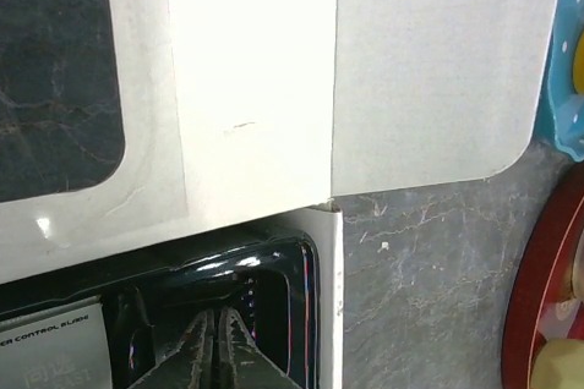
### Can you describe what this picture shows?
A gripper reaches over an open white box with a glossy black plastic insert on a grey marbled surface, with a blue dish and a red round tray at the right.

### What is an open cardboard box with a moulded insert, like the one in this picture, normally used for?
It is used to package and protect a product during shipping and storage.

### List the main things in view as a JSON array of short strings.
["open white box", "glossy black plastic tray", "grey printed piece", "grey marbled surface", "blue dish with white dots", "red round tray", "gripper"]

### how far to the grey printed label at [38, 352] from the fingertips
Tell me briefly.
My estimate: 52 millimetres.

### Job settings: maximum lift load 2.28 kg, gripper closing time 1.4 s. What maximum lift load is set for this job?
2.28 kg

